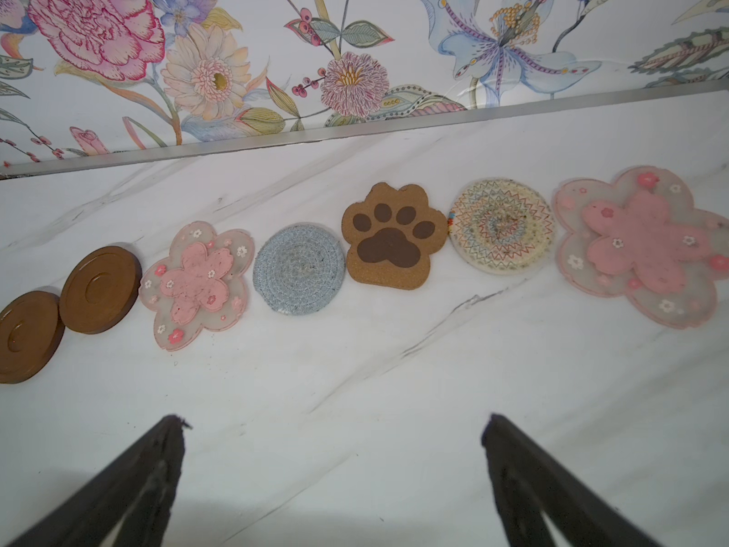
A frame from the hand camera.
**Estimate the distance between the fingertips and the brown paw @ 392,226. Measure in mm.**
275mm.

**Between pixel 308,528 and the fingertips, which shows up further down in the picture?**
Pixel 308,528.

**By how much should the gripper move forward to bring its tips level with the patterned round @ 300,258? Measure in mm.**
256mm.

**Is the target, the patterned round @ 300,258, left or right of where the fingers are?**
Left.

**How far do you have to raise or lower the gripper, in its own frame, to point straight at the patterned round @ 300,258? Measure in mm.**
73mm down.

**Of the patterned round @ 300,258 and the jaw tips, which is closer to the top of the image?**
The patterned round @ 300,258.

